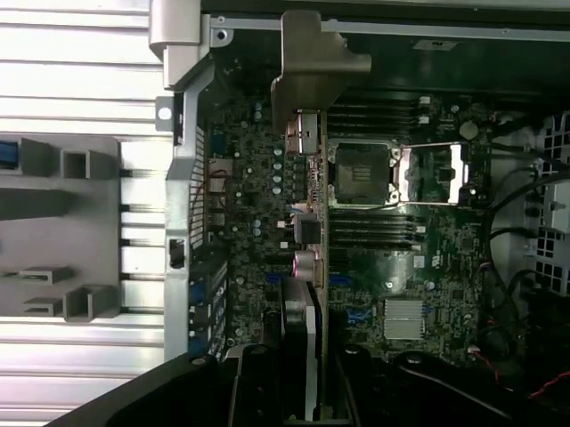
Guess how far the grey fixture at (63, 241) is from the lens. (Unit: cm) around 39.4 cm
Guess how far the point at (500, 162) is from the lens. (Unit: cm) around 38.6 cm
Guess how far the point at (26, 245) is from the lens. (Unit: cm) around 39.3 cm
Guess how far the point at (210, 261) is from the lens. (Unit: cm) around 31.0 cm
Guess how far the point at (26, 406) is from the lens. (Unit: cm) around 40.7 cm
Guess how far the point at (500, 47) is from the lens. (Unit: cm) around 24.4 cm
